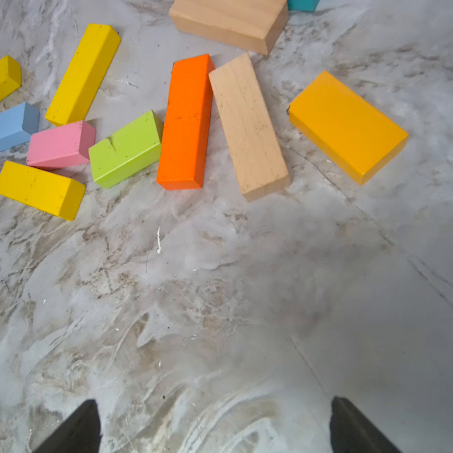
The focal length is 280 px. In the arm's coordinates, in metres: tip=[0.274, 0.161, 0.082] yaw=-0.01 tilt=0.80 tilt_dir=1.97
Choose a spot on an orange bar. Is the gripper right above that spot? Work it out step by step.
Orange bar: pixel (181, 170)
Going straight down, the gripper lands at: (265, 382)
Offset right in the picture: about -0.047 m
Offset up in the picture: about 0.121 m
Picture right, in the arm's axes = (cos(yaw), sin(yaw)) = (cos(-0.01), sin(-0.01)) = (1.000, -0.010)
Picture up, in the arm's axes = (-sin(yaw), cos(yaw)) = (0.010, 1.000)
Move = offset right * picture right + offset up * picture up = -0.047 * (1.000, -0.010) + 0.121 * (0.010, 1.000) = (-0.046, 0.121) m
New position = tip + move = (0.274, 0.161) + (-0.046, 0.121) = (0.228, 0.282) m
Distance to move = sqrt((-0.046)^2 + 0.121^2) = 0.129 m
Lined up (within 0.02 m)? 0.129 >= 0.02, so no
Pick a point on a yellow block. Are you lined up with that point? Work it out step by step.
Yellow block: pixel (359, 138)
Going straight down, the gripper lands at: (265, 382)
Offset right in the picture: about 0.058 m
Offset up in the picture: about 0.119 m
Picture right, in the arm's axes = (cos(yaw), sin(yaw)) = (cos(-0.01), sin(-0.01)) = (1.000, -0.010)
Picture up, in the arm's axes = (-sin(yaw), cos(yaw)) = (0.010, 1.000)
Move = offset right * picture right + offset up * picture up = 0.058 * (1.000, -0.010) + 0.119 * (0.010, 1.000) = (0.059, 0.118) m
New position = tip + move = (0.274, 0.161) + (0.059, 0.118) = (0.333, 0.279) m
Distance to move = sqrt(0.059^2 + 0.118^2) = 0.132 m
Lined up (within 0.02 m)? 0.132 >= 0.02, so no
